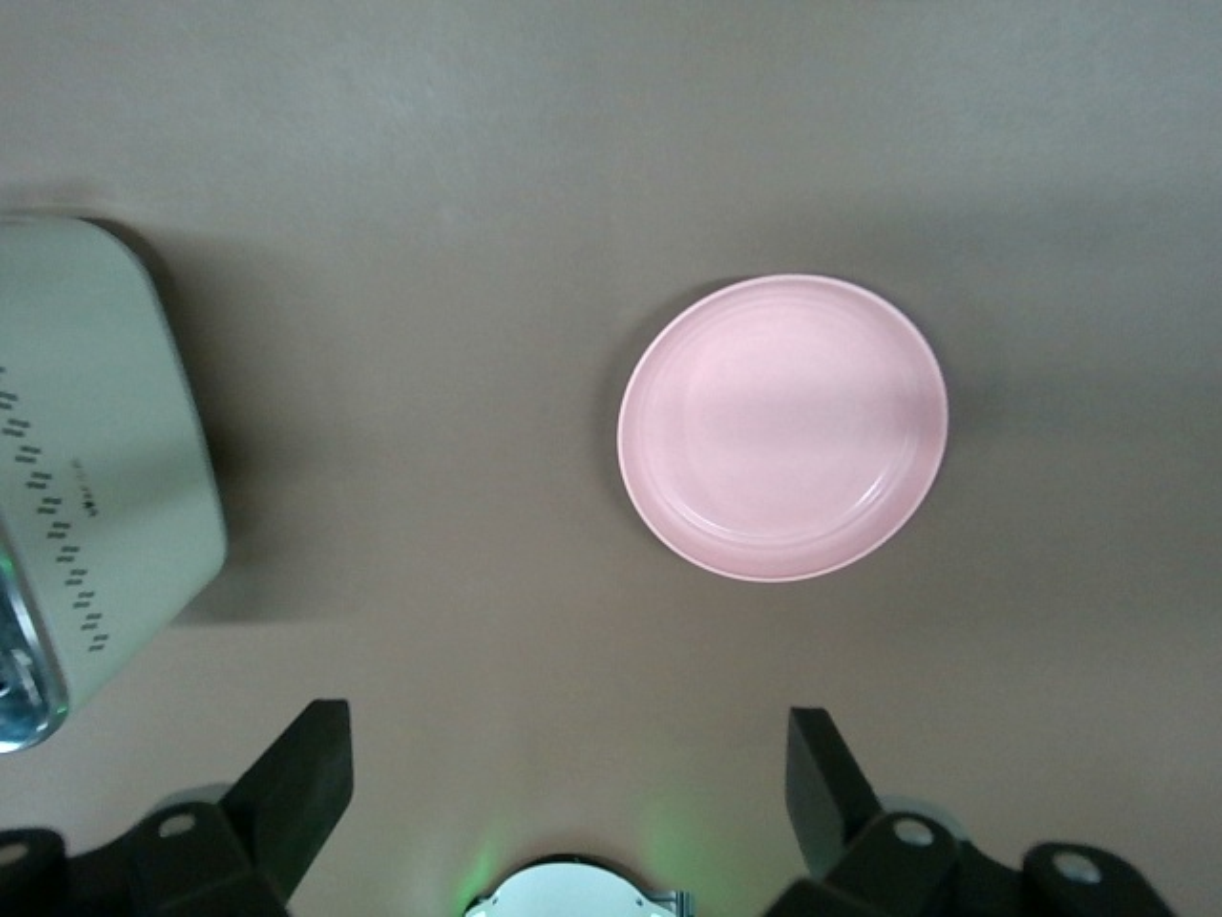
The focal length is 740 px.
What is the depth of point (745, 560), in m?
0.49
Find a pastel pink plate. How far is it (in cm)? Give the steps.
Location: (783, 415)
Edge pixels: (619, 427), (946, 427)
Span in pixels = 946 − 619 = 327 px
True span ≈ 20.0 cm
Depth = focal length × true span / span in pixels = 740 × 20.0 / 327 = 45.3 cm
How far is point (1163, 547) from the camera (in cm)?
49.1
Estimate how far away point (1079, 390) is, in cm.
45.4
